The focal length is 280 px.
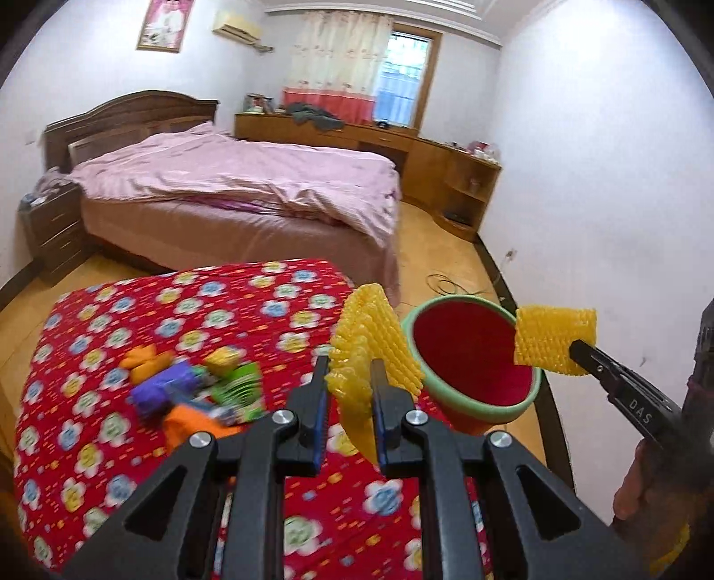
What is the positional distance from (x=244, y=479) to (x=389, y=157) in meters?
3.32

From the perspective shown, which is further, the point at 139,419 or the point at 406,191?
the point at 406,191

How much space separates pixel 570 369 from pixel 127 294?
58.6cm

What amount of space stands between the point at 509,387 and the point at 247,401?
428mm

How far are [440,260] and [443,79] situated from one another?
2484mm

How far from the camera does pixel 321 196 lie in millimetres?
903

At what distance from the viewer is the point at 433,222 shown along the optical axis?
2.72 m

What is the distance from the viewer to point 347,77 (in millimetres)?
2626

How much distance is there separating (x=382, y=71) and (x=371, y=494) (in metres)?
3.89

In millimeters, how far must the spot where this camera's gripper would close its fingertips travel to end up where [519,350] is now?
158

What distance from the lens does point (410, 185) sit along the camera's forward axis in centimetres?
295.0

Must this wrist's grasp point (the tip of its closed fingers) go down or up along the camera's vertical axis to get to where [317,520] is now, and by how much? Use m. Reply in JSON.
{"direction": "down", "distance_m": 0.161}

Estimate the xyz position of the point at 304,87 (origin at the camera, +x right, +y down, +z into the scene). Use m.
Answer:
(-0.643, -2.696, 2.774)

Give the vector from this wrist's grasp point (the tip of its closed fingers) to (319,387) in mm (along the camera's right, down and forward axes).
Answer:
(-12, -2, -38)

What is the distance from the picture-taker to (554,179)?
1.20 m

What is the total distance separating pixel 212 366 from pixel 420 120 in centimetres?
361.5

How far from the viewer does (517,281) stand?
1514 mm

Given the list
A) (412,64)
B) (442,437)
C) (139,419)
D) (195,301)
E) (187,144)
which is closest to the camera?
(442,437)

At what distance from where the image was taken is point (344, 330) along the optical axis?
12.0 cm

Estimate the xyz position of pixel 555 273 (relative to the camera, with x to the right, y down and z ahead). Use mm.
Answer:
(1030, -109, 1128)

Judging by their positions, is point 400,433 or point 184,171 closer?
point 400,433

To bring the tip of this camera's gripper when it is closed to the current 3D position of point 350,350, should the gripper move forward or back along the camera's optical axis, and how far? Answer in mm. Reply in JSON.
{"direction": "back", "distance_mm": 19}

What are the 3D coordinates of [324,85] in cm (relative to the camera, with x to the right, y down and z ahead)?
(-38.0, -266.6, 273.4)

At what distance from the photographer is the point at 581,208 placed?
3.110 ft

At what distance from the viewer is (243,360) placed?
0.31m

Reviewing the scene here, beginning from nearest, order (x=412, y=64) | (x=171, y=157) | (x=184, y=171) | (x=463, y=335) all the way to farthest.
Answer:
(x=463, y=335) < (x=184, y=171) < (x=171, y=157) < (x=412, y=64)

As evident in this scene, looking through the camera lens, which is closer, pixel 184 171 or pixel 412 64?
pixel 184 171
